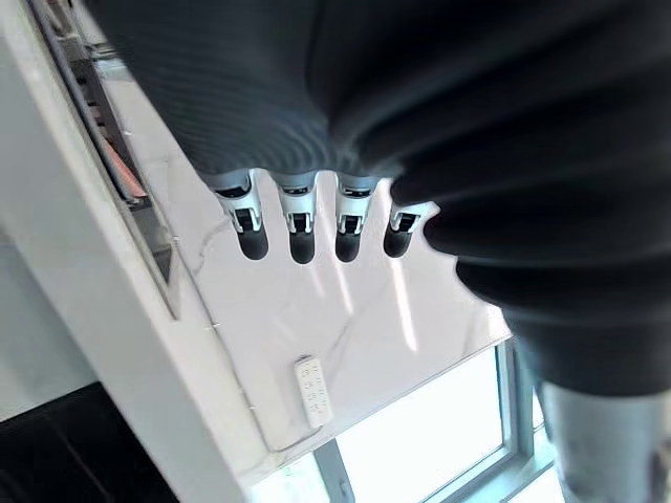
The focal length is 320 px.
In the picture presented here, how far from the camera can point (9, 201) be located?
134 mm

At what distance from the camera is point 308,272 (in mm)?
825

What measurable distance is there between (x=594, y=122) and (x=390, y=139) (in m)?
0.03

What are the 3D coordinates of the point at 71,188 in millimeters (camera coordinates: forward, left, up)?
(149, 128, 35)

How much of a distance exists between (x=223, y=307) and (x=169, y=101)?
718 millimetres

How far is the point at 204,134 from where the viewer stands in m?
0.08

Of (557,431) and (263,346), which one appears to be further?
(263,346)

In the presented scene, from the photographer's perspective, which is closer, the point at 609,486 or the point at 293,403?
the point at 609,486

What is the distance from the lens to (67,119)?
0.510 feet

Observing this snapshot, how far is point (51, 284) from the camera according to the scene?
15.0 cm

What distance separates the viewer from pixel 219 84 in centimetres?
6.2

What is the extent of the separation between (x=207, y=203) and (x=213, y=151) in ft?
2.14

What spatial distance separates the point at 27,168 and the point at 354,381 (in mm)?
947

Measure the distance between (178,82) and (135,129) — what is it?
0.66 meters

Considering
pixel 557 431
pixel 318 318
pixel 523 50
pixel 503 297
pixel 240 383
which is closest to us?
pixel 523 50

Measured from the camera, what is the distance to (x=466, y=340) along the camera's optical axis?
111.4 cm

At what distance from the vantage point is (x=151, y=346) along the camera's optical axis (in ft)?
0.60

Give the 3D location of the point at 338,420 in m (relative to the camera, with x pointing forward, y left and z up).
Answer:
(0.980, 0.013, -0.495)

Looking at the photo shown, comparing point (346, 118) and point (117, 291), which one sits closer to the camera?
point (346, 118)

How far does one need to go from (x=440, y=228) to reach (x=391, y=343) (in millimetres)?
965

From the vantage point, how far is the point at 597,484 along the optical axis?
95mm

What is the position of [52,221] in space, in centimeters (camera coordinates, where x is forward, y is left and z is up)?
(14.6, 13.5, 1.9)

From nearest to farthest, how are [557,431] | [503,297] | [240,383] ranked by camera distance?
1. [503,297]
2. [557,431]
3. [240,383]
